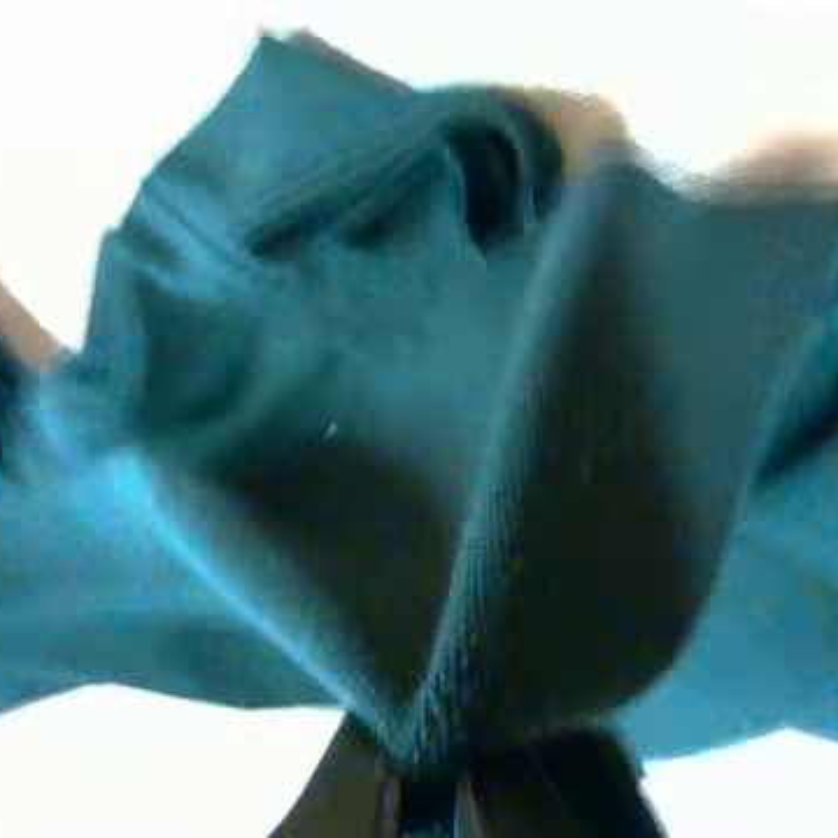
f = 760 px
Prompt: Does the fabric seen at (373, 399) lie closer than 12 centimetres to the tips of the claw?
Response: No.

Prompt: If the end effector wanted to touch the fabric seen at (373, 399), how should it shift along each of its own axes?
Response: Left: 2.5 centimetres, down: 3.4 centimetres and forward: 17.4 centimetres.

